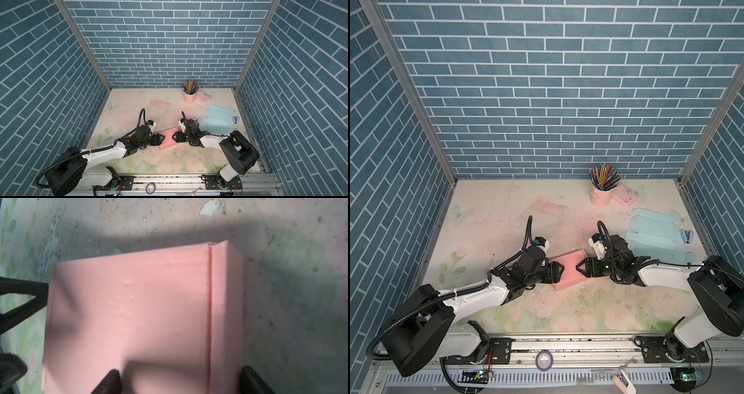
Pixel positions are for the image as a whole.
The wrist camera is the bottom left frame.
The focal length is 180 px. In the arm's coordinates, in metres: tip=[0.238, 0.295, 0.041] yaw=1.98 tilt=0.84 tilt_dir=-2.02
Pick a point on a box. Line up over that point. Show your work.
Box: pixel (140, 315)
Spot straight below the gripper: (176, 377)
Error right in the image ≈ -0.012 m
Error up in the image ≈ 0.030 m
Image right, in the arm's axes = (cos(yaw), sin(yaw)) = (cos(1.98), sin(1.98)) = (-0.398, 0.917)
Image up, in the arm's axes = (-sin(yaw), cos(yaw)) = (-0.917, -0.398)
Move = error right * image right + error up * image up = -0.012 * (-0.398, 0.917) + 0.030 * (-0.917, -0.398) = (-0.023, -0.023) m
New position = tip + move = (0.238, 0.295) + (-0.023, -0.023) = (0.215, 0.272) m
Length of the move = sqrt((-0.023)^2 + (-0.023)^2) = 0.033 m
Lined up before moving (within 0.02 m)? 0.033 >= 0.02, so no
